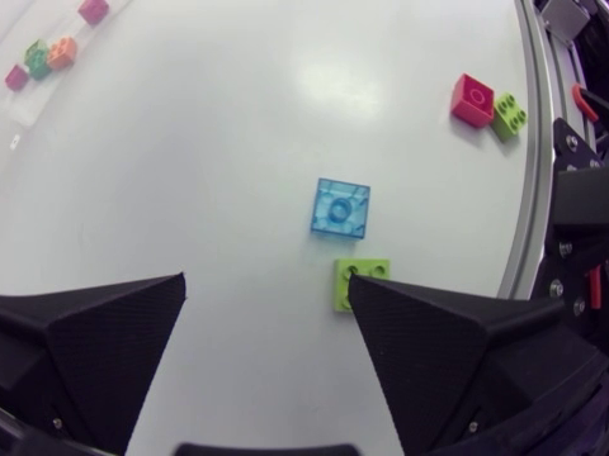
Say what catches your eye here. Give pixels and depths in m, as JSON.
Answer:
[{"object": "blue brick", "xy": [340, 207], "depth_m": 0.167}]

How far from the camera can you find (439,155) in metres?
0.195

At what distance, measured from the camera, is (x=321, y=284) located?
0.597ft

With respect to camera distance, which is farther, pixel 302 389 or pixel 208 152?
pixel 208 152

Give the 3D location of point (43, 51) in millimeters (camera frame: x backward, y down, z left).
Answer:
(-188, -215, 312)

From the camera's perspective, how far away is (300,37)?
0.208 meters

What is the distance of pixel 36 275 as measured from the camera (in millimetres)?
177

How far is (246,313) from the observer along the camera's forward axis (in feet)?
0.587

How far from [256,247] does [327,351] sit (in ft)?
0.274

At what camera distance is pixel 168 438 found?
16.3 centimetres

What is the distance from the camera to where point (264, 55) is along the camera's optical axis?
206 millimetres

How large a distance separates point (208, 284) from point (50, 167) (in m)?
0.202

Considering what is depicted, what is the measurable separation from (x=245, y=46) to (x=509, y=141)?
246mm

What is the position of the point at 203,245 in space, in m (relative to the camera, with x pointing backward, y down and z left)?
(-0.184, 0.012, 0.067)

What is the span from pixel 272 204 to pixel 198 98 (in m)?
0.107

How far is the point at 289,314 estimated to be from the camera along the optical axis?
179mm

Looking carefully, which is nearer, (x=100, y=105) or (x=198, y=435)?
(x=198, y=435)

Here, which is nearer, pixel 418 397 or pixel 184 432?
pixel 418 397
